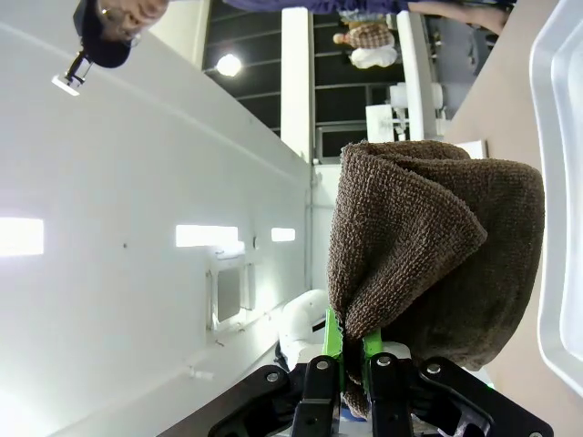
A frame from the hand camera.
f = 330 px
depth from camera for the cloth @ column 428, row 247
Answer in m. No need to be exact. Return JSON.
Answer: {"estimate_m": 0.1}
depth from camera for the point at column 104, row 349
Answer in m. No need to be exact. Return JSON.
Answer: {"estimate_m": 1.7}
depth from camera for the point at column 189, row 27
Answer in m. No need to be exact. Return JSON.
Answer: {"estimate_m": 4.6}
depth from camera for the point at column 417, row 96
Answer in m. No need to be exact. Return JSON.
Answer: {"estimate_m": 1.8}
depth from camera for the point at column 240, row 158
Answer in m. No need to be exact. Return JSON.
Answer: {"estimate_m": 3.6}
